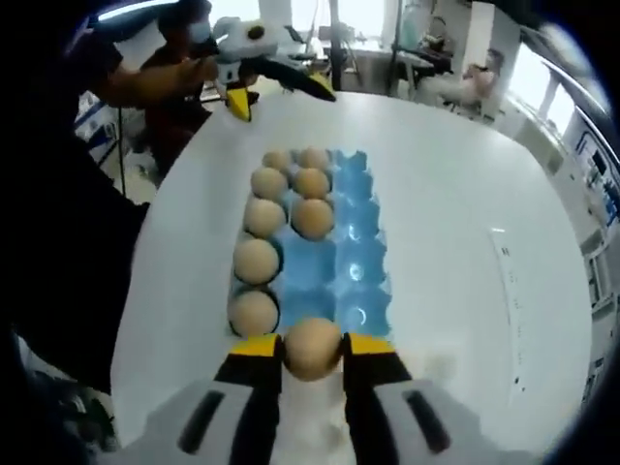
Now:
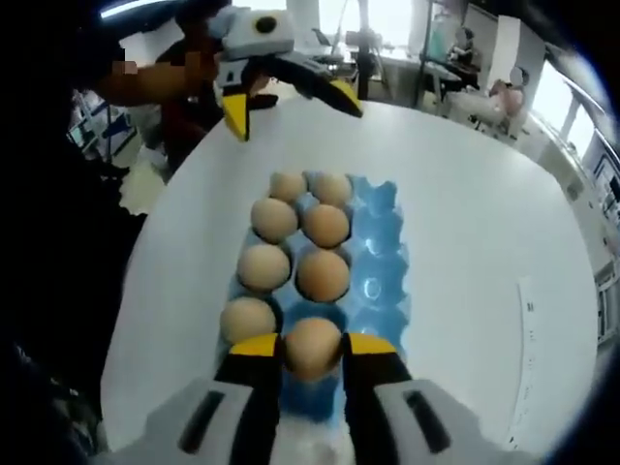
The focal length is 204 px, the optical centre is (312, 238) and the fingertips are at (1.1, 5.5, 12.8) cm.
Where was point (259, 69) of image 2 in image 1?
[250, 68]
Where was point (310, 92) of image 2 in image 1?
[292, 85]
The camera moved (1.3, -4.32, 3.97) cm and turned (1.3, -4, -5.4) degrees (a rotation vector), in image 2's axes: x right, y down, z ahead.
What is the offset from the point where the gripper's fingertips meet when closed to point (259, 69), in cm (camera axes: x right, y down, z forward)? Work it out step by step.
Same point in image 1: (250, 68)
Lens distortion: large, but it has little effect on this depth
Corrected for the turn = (250, 68) rotated by (-1.3, 4, 5.4) degrees = (282, 74)
Shift in x = 282 - 259 = 23 px
Pixels from centre = 282 - 312 = -30 px
Depth = (focal length * move right - pixels from centre * move ahead) / shift = (204 * 1.3 - (-30) * 3.97) / 23 = (265.2 - (-119.1)) / 23 = 384.3 / 23 = 16.7 cm
Right of the camera ≈ -6.1 cm
Down from the camera ≈ -19.5 cm
Offset = (right, down, depth) - fingertips = (-6.1, -19.5, 16.7) - (1.1, 5.5, 12.8) = (-7.2, -25.0, 3.9) cm
Between the fingers? no
